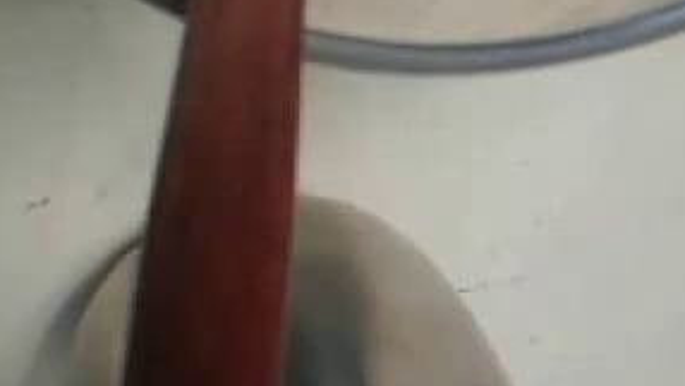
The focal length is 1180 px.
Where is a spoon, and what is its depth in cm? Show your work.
Location: (211, 300)
Endpoints: (161, 150), (294, 163)
Span in pixels = sqrt((294 - 161)^2 + (163 - 150)^2) = 134 px
True span: about 1.2 cm
Distance from the camera = focal length * true span / span in pixels = 1180 * 1.2 / 134 = 10.6 cm
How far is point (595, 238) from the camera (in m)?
0.26
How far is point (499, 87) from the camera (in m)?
0.22
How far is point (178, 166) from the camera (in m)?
0.10
